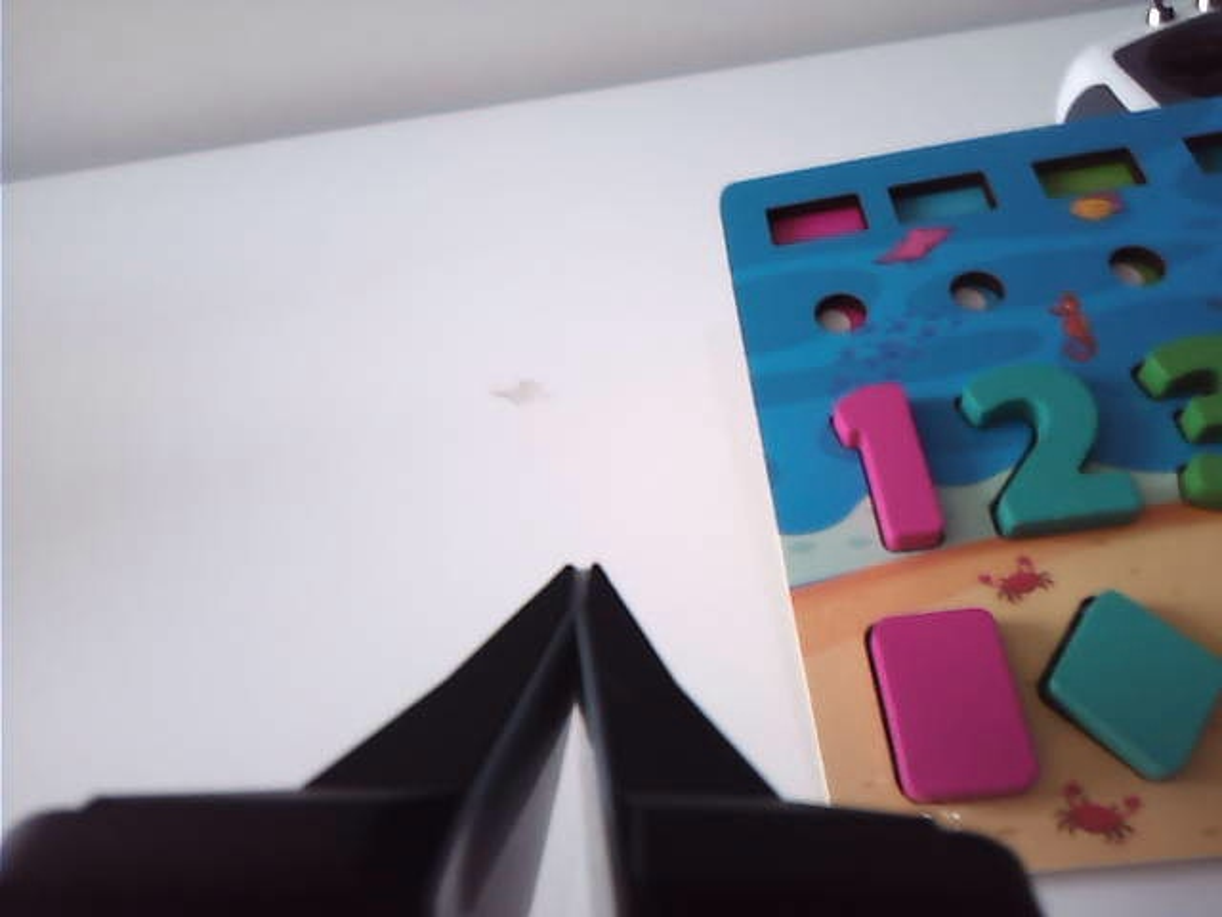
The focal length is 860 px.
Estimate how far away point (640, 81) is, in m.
0.55
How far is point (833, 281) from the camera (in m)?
0.24
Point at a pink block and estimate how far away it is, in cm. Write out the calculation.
Position in the image: (951, 707)
Endpoints: (932, 613), (974, 798)
Span in pixels = sqrt((974 - 932)^2 + (798 - 613)^2) = 190 px
Actual span ≈ 3.7 cm
Distance from the camera = focal length * actual span / span in pixels = 860 * 3.7 / 190 = 16.7 cm
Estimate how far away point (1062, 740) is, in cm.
17.6
